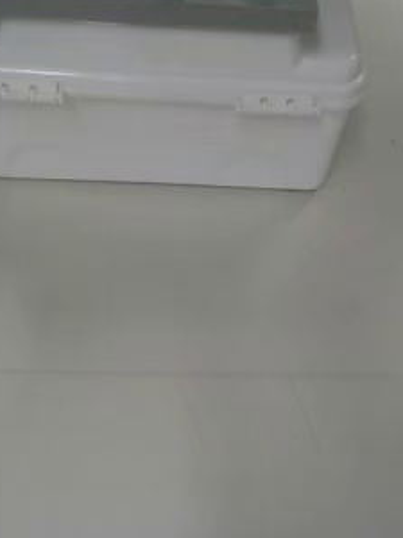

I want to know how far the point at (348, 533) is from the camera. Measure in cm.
Around 34.7 cm.

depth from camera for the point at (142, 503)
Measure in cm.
Around 35.1 cm.

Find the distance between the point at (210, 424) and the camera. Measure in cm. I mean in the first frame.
It's 37.6 cm away.

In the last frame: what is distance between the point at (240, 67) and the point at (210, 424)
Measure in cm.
I'd say 19.3 cm.

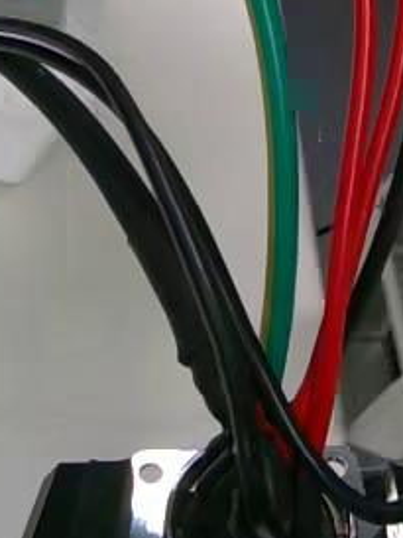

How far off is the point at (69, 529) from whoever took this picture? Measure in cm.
10.0 cm from the camera.

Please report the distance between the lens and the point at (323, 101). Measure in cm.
I'd estimate 188.2 cm.

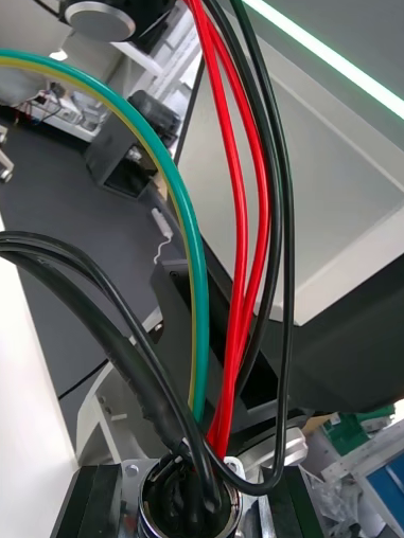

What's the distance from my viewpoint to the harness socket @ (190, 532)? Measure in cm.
That's 8.9 cm.

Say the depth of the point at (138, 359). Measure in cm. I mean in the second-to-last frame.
Somewhere near 47.5 cm.

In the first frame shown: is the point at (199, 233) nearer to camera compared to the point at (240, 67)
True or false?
False.

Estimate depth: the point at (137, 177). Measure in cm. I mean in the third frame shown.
The depth is 321.8 cm.

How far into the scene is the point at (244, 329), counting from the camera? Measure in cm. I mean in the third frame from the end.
It's about 41.0 cm away.

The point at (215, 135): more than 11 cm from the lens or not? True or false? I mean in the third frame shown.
True.

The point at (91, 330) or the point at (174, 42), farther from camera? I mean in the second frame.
Farther: the point at (174, 42)

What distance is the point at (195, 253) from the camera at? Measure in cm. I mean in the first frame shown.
Somewhere near 44.0 cm.

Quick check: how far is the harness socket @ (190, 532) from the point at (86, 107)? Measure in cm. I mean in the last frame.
Somewhere around 326.1 cm.

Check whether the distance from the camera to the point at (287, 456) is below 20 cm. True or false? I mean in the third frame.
False.

